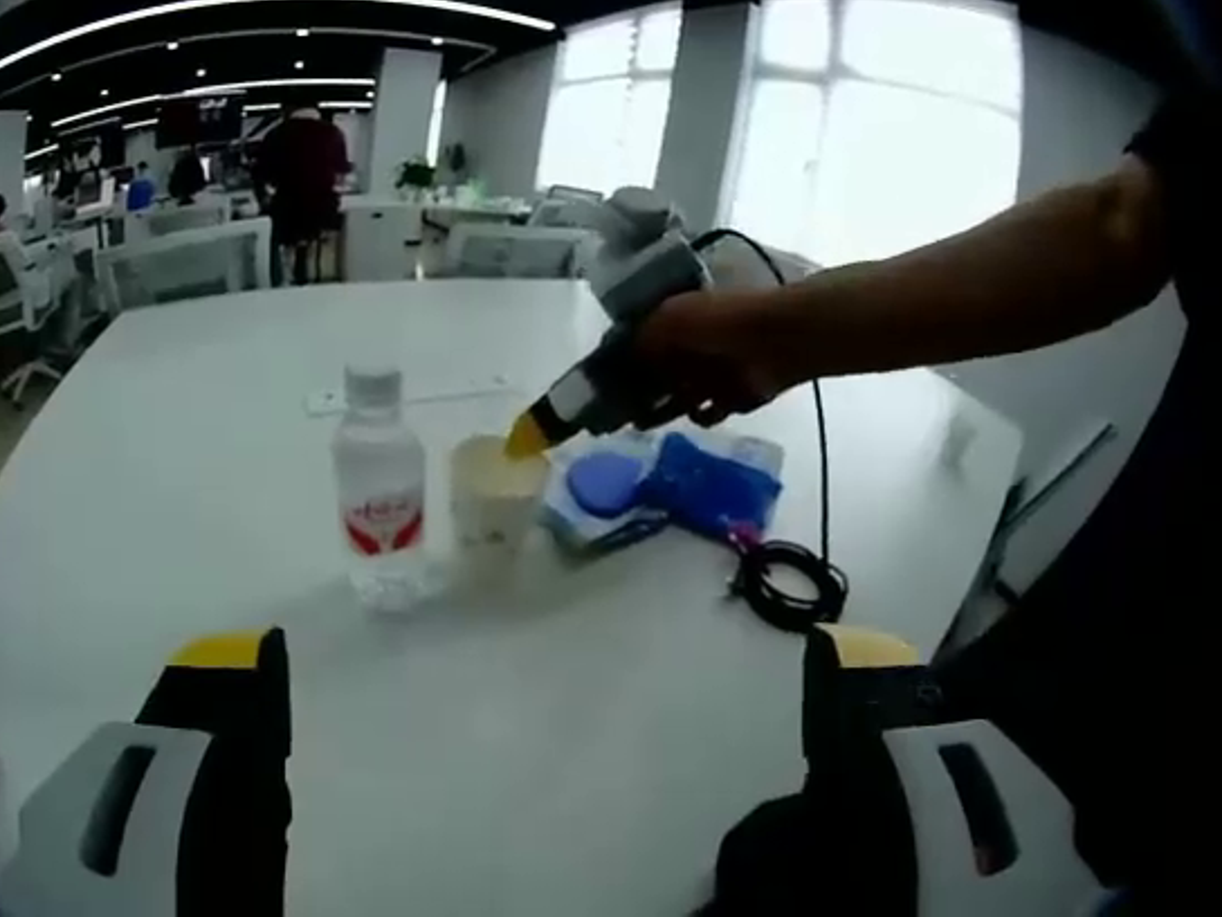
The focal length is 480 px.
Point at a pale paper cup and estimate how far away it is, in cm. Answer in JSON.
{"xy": [493, 500], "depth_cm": 31.0}
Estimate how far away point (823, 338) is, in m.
0.221
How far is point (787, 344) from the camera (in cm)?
23.3
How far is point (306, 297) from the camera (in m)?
0.828
